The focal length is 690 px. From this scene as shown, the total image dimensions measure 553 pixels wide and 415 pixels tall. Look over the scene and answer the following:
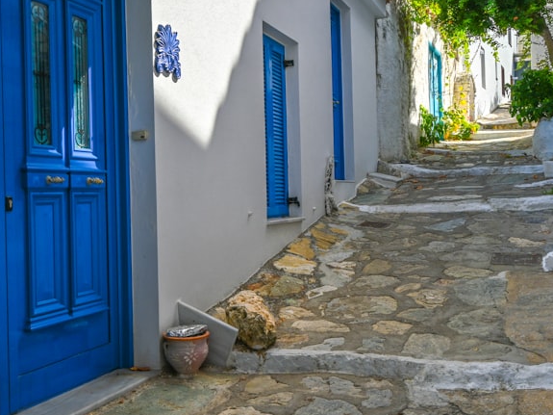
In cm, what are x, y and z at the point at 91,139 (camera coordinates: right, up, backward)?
(-102, 38, -386)

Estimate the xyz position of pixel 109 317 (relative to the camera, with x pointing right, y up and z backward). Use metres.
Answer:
(-0.95, -0.62, -3.98)

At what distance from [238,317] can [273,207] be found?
80.8 inches

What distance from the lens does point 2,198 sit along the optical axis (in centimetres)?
320

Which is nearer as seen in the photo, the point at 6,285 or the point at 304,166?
the point at 6,285

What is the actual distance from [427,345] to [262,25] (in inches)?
121

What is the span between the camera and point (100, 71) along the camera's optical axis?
3947 mm

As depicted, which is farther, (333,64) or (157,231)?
(333,64)

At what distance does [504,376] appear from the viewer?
3.56 metres

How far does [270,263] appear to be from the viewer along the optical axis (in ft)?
19.0

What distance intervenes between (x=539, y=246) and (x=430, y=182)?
3680 mm

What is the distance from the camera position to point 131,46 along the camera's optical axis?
13.3ft

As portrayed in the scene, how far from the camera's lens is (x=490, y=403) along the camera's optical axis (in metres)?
3.38

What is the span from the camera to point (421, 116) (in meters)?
13.2

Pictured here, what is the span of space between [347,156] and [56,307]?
5.47m

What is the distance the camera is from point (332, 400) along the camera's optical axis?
3.61 m

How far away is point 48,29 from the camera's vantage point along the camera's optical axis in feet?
11.7

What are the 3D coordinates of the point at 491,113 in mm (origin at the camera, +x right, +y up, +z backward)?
(8487, 3715, -27024)

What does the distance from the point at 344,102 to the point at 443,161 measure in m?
3.77

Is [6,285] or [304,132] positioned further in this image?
[304,132]

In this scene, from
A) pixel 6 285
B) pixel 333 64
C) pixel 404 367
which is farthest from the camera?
pixel 333 64

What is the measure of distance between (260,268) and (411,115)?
24.2 feet

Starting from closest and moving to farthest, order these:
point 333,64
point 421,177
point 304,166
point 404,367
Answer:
point 404,367
point 304,166
point 333,64
point 421,177
